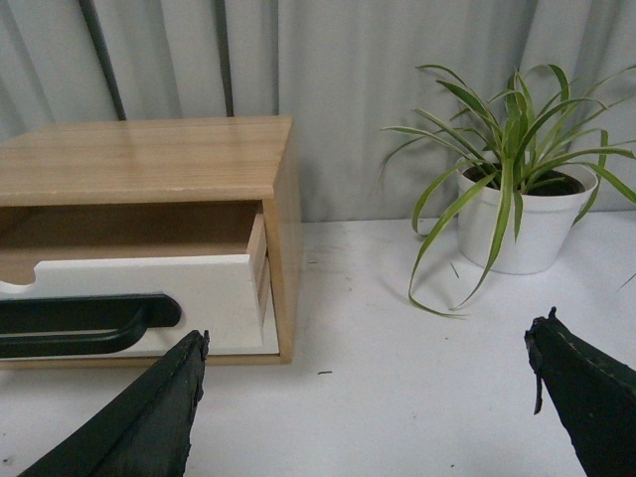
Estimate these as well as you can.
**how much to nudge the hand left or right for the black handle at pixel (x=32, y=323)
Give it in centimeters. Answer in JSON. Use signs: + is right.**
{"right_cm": -20.7}

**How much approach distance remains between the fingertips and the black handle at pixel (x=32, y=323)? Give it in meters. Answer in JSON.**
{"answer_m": 0.131}

